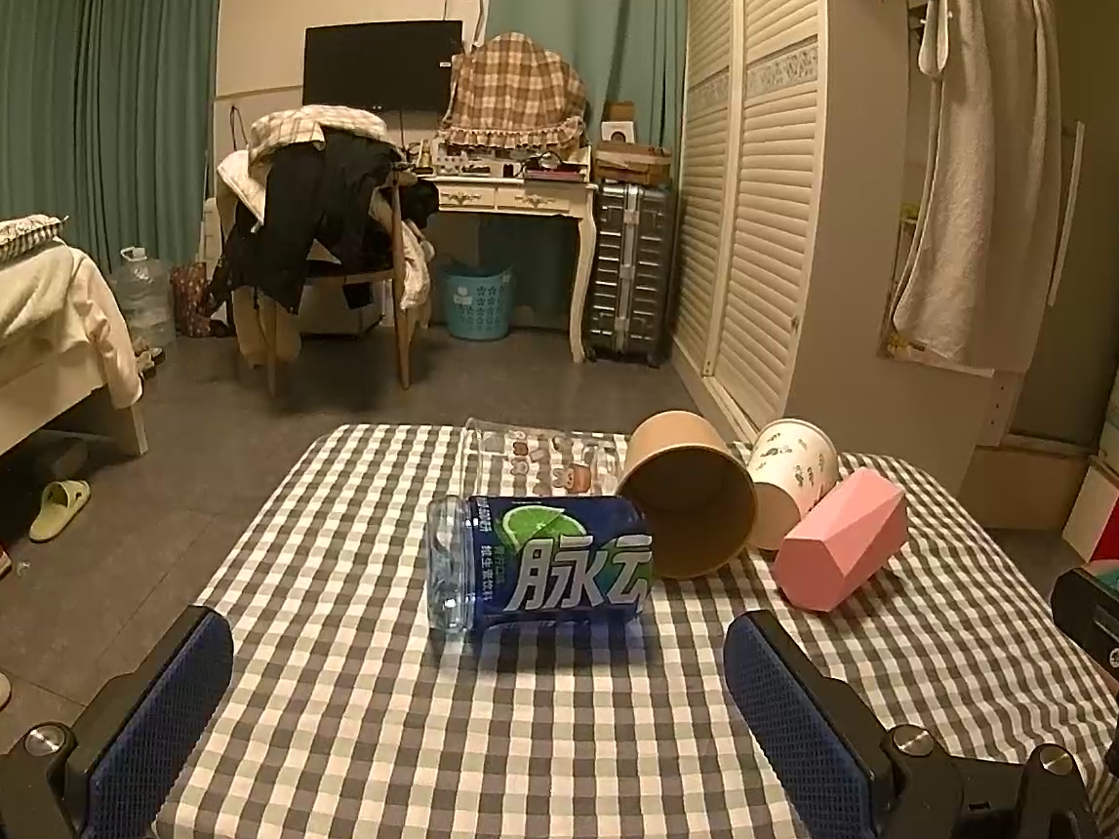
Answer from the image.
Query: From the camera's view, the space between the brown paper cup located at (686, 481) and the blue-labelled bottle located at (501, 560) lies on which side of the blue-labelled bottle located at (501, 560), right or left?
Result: right
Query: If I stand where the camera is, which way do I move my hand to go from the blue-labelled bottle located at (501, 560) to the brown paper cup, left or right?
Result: right
